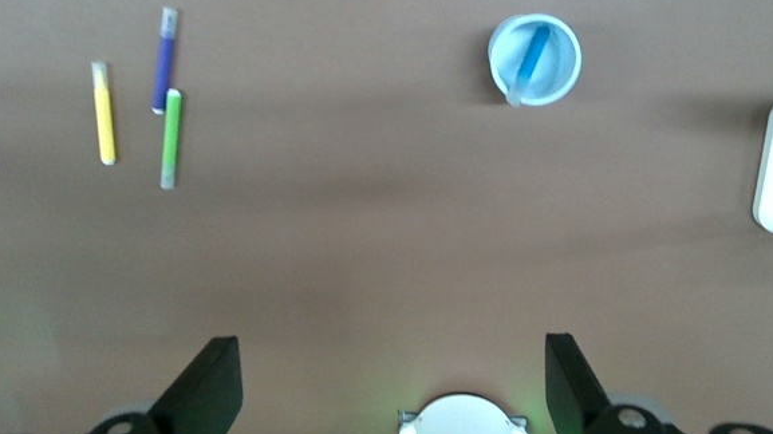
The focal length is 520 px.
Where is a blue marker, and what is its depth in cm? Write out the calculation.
Position in the image: (170, 15)
Endpoints: (158, 113), (171, 8)
Span in pixels = √((171 - 158)² + (113 - 8)²) = 106 px
Real span ≈ 13.1 cm
Depth = focal length × real span / span in pixels = 520 × 13.1 / 106 = 64.3 cm
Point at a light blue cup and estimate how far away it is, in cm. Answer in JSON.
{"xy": [553, 78], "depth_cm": 57.5}
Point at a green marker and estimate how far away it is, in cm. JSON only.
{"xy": [173, 98], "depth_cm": 64.5}
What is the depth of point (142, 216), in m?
0.71
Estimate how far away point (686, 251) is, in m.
0.67
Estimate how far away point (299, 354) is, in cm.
74.6
